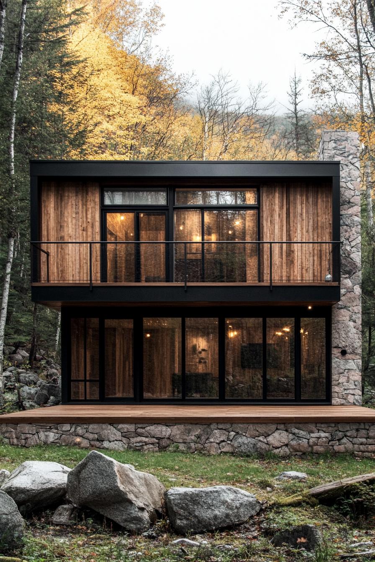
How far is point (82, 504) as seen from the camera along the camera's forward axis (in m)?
5.59

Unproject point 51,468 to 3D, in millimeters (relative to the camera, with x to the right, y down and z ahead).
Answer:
(-1814, 2494, 6328)

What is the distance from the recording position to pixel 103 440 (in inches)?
379

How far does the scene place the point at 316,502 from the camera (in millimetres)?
5828

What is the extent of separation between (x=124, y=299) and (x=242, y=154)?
1829 centimetres

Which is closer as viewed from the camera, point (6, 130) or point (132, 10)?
point (6, 130)

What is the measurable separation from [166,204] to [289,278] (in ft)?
11.8

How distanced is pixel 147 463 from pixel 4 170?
369 inches

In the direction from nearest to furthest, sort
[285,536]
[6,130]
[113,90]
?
[285,536] → [6,130] → [113,90]

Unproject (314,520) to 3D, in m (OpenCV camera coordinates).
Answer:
(1.44, 2.72, 5.40)

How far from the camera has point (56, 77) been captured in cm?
2053

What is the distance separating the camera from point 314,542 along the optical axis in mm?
4746

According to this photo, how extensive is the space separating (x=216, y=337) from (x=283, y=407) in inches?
90.4

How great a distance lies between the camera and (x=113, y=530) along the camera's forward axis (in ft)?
17.6

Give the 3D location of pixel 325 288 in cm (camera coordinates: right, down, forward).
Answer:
(322, 18, 1108)

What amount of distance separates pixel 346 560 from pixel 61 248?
9361 millimetres

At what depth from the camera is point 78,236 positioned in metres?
11.9

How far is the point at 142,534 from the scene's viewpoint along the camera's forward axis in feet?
17.2

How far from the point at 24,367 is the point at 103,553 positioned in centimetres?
1311

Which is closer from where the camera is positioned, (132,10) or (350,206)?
(350,206)

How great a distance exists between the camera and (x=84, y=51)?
23.0 meters

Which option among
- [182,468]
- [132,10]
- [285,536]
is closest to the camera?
[285,536]

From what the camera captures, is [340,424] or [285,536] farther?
[340,424]
